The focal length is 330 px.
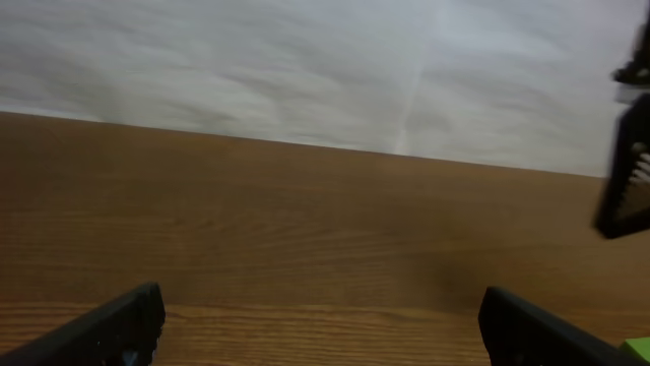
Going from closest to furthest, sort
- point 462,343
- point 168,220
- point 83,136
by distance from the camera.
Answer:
1. point 462,343
2. point 168,220
3. point 83,136

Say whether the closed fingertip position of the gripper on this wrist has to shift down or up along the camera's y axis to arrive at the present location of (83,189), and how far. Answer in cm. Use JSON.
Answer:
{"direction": "up", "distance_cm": 2.9}

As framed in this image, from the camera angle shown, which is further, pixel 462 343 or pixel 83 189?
pixel 83 189

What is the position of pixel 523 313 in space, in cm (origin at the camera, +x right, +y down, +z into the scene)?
(4.8, 3.1, 7.7)

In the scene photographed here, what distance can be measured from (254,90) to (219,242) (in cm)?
31.7

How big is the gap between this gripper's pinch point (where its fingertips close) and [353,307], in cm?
24.1

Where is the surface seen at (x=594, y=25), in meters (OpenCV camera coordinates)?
(0.492, -0.280, 0.580)

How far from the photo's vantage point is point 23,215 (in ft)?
1.156

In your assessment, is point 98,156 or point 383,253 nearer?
point 383,253

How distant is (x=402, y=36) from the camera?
55.9 centimetres

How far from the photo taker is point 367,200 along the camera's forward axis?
498 millimetres

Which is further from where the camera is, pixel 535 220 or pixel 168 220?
pixel 535 220

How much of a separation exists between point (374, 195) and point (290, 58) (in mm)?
272

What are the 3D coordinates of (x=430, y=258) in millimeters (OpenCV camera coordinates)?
(138, 92, 404)

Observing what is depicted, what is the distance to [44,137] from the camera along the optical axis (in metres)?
0.499

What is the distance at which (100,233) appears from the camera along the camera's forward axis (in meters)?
0.349

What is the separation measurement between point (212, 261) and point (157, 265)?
52mm

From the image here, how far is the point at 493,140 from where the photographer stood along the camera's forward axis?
2.248ft

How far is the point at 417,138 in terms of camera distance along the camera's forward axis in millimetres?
667

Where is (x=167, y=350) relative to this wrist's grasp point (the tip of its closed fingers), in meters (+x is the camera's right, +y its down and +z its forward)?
(-0.117, 0.093, 0.156)

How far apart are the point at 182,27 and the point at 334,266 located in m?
0.441

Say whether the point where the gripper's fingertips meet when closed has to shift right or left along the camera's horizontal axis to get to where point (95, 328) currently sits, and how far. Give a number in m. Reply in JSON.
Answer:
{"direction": "left", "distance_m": 0.049}

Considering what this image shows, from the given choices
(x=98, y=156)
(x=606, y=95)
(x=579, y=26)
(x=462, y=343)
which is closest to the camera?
(x=462, y=343)

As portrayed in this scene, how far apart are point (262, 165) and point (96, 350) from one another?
1.563 feet

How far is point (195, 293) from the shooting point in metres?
0.304

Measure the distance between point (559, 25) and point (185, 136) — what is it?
68.9cm

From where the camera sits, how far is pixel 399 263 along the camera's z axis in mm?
387
